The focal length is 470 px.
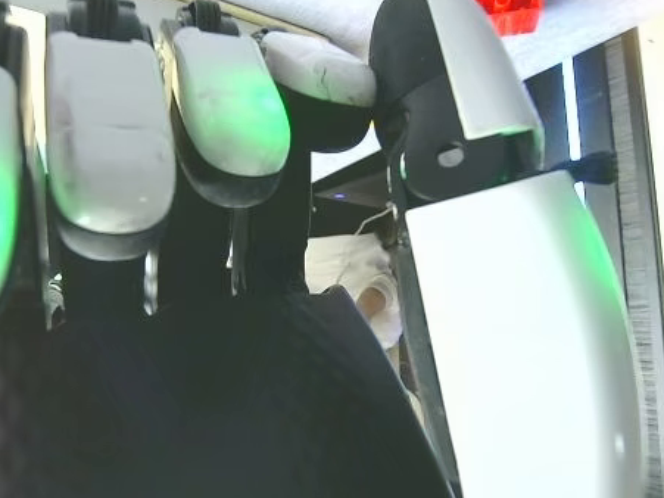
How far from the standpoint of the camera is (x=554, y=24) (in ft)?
0.811

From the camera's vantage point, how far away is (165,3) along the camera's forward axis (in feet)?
0.730

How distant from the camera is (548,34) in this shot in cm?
25.8

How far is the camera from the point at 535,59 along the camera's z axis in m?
0.283
